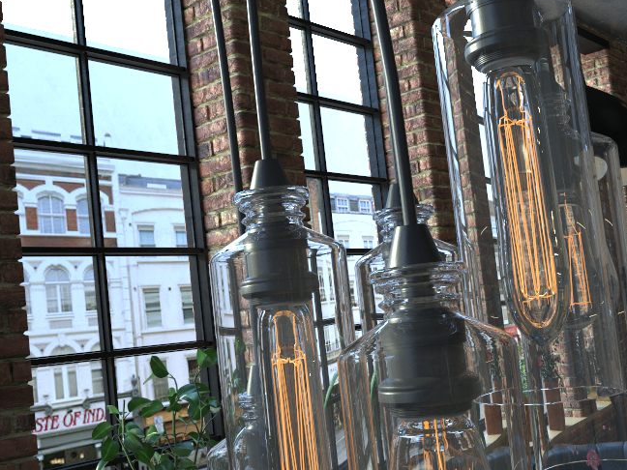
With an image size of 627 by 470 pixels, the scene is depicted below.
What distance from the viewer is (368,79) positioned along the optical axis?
4.17 meters

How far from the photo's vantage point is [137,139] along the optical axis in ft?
9.93

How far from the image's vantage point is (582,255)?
0.43 m

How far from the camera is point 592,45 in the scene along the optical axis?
5815 mm

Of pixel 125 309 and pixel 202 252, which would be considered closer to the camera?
pixel 125 309

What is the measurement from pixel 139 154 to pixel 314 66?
115cm

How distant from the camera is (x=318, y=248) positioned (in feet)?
1.49

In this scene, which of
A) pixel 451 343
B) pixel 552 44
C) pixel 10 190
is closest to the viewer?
pixel 451 343

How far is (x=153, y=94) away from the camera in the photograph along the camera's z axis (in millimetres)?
3114

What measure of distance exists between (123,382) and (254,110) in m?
1.06

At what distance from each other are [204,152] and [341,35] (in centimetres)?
119

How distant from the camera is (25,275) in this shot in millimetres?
2605

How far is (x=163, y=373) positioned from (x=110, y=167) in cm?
73

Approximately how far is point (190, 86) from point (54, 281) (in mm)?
942

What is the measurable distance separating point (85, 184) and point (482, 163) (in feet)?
8.30

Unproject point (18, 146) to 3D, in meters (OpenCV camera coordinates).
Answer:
(-0.92, -0.28, 2.66)

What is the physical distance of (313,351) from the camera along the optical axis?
1.45 feet

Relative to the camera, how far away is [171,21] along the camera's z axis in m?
3.24

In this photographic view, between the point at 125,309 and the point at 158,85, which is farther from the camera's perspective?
the point at 158,85

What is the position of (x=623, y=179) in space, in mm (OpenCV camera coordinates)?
(1024, -183, 2836)

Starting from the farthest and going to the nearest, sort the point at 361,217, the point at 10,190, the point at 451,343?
the point at 361,217 → the point at 10,190 → the point at 451,343

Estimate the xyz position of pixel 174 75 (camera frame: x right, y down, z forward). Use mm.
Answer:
(-522, -595, 3207)

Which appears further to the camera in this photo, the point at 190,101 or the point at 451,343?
the point at 190,101
